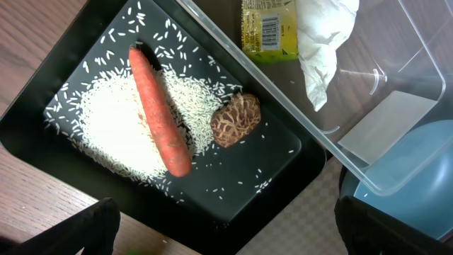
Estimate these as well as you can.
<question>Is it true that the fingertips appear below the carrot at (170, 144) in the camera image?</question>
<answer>yes</answer>
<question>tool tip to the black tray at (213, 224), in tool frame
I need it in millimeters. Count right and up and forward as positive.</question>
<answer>[-19, -180, 149]</answer>
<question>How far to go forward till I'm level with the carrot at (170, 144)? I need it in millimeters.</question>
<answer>127</answer>
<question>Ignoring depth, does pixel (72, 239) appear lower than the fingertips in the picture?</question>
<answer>yes</answer>
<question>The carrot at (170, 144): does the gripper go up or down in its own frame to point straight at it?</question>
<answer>down</answer>
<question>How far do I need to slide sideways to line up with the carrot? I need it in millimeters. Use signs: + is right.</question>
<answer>-56</answer>
